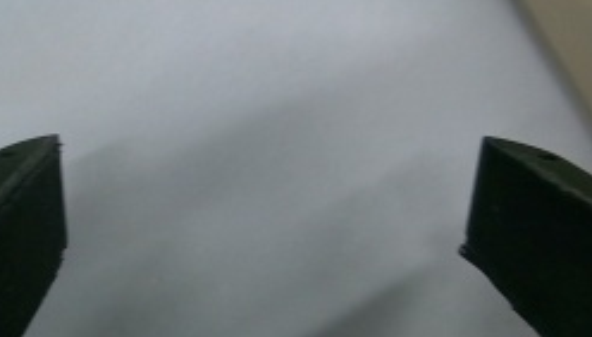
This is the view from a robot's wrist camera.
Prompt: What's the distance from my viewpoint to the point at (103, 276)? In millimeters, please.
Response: Roughly 122 mm

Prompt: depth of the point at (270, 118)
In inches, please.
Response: Roughly 5.5 in

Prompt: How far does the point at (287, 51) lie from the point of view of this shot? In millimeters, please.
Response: Roughly 148 mm

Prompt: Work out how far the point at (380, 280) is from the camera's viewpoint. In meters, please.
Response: Roughly 0.130 m

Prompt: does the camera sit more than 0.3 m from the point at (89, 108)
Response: Nope

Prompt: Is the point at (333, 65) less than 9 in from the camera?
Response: Yep

